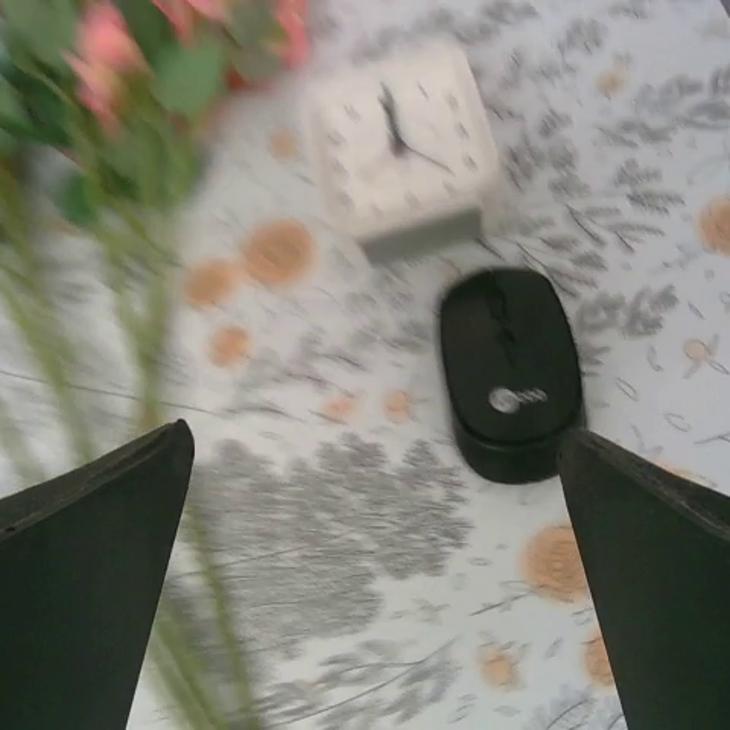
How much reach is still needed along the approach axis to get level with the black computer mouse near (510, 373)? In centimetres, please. In the pointing direction, the distance still to close between the jaws and the black computer mouse near (510, 373) is 7.4 centimetres.
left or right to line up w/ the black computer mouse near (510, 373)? The black computer mouse near (510, 373) lies to the gripper's right.
